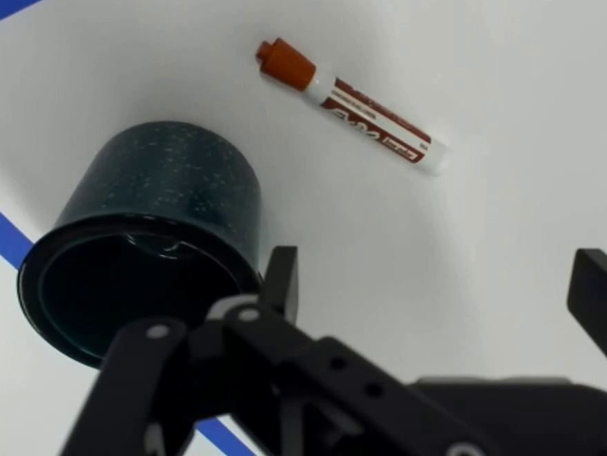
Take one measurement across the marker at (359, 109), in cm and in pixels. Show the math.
Actual size ≈ 12.5 cm
Edge pixels: (259, 48), (446, 162)
Apparent size = √((446 − 259)² + (162 − 48)²) = 219 px
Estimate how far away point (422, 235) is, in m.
0.333
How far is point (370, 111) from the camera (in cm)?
27.3
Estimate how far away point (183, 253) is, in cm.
28.9
